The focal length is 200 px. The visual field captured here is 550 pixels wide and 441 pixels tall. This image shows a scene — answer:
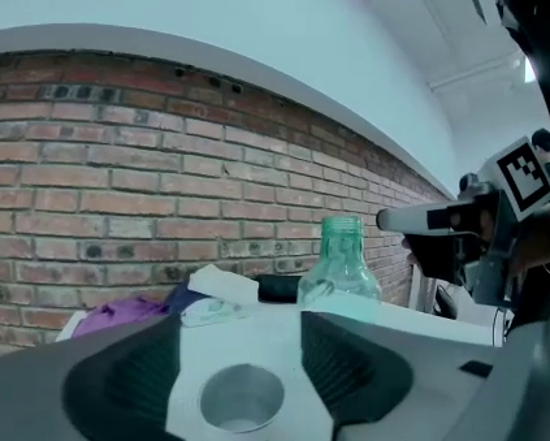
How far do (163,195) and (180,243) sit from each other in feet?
0.441

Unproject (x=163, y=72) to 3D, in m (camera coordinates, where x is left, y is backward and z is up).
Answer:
(0.314, -0.438, 0.448)

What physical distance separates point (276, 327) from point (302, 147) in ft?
2.049

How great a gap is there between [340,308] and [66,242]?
57.7cm

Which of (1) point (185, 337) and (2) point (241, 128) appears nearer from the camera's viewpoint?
(1) point (185, 337)

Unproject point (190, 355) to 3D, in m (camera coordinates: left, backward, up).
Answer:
(0.133, -0.268, -0.229)

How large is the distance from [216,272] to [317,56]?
2.731 feet

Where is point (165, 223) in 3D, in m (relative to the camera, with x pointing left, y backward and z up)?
(0.277, -0.450, -0.007)

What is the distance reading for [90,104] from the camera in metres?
0.326

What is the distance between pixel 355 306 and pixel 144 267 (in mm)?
462

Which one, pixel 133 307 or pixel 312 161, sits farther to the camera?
pixel 312 161

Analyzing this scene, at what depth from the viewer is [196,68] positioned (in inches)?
19.18

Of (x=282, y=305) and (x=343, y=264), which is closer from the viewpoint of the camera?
(x=343, y=264)

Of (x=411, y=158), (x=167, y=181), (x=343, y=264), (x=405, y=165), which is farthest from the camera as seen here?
(x=405, y=165)

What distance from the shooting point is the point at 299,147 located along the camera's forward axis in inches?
28.89

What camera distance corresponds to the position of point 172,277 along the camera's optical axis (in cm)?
45.5

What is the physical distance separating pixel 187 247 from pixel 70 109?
49.6 centimetres

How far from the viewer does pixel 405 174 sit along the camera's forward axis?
1389 millimetres

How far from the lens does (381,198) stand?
1.119m

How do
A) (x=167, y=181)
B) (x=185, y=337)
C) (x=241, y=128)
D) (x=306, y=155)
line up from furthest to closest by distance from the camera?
(x=306, y=155) > (x=241, y=128) > (x=167, y=181) > (x=185, y=337)

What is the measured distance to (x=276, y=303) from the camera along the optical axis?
53.3 centimetres

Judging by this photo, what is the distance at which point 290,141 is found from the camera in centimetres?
70.7

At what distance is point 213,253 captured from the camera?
526mm
